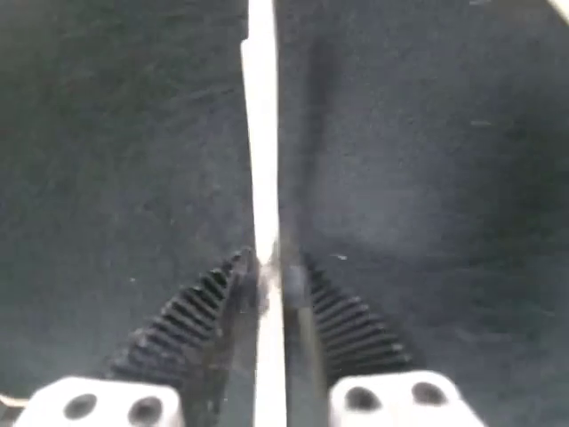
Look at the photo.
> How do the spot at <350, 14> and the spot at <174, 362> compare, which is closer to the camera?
The spot at <174, 362>
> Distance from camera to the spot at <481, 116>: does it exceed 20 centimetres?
No
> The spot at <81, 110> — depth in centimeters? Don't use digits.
Twelve centimetres
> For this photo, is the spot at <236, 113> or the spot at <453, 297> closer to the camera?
The spot at <236, 113>
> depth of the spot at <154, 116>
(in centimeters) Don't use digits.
Twelve centimetres
